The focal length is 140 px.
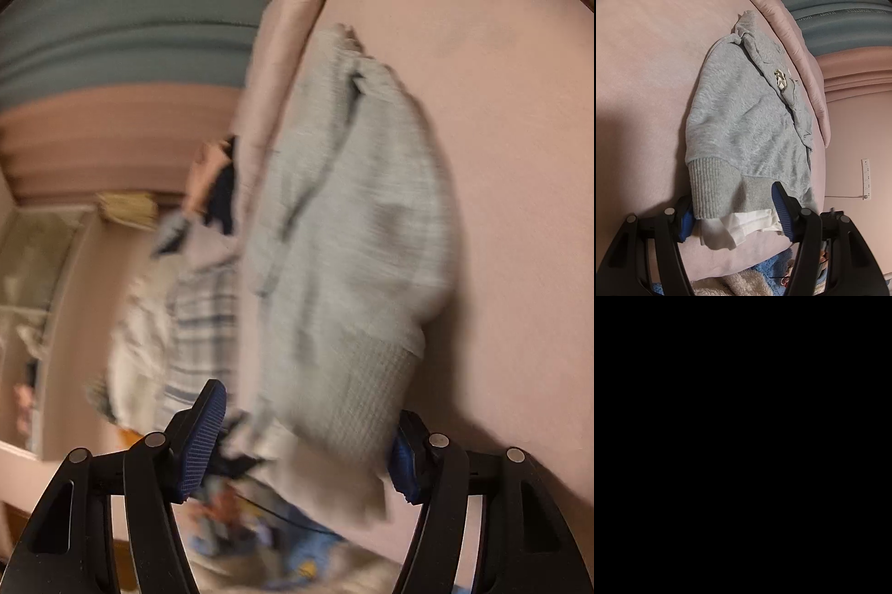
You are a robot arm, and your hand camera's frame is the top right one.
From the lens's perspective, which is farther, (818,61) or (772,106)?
(818,61)

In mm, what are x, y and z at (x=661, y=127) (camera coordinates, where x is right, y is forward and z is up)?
(-61, 91, 16)

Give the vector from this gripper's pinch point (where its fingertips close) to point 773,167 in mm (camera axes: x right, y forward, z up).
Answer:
(43, 60, 10)

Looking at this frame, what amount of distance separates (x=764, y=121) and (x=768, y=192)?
9.7 centimetres

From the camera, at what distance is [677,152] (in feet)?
0.328

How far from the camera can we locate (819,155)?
28.60 inches

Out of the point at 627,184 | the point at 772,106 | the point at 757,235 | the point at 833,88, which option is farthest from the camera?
the point at 833,88

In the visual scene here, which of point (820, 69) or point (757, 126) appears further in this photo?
point (820, 69)

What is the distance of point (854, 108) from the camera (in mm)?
1293

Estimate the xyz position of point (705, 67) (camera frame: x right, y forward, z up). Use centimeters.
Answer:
(-3.9, 12.3, 8.2)

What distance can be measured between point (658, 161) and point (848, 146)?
163.3cm

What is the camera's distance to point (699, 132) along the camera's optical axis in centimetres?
10.3

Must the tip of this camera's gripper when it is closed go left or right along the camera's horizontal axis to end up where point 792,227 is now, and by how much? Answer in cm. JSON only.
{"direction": "right", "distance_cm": 3.2}

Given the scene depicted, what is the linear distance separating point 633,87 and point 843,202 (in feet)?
5.028

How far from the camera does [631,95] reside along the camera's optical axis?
0.071 m

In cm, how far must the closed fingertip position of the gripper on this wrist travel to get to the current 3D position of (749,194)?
1.8

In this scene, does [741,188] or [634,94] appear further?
[741,188]

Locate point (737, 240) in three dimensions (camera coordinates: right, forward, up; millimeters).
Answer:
(-5, 103, -79)

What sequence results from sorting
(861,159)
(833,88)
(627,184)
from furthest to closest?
(833,88), (861,159), (627,184)

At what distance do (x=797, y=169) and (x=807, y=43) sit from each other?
1327mm

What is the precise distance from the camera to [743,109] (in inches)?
6.35

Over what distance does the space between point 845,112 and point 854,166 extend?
671mm

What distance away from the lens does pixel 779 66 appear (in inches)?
12.88

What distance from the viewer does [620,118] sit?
6.5 cm

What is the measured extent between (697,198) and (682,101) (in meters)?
0.080

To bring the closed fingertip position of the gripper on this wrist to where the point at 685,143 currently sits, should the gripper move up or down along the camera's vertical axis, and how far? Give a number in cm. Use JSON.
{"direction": "up", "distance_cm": 4.0}

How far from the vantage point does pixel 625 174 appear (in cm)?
6.5
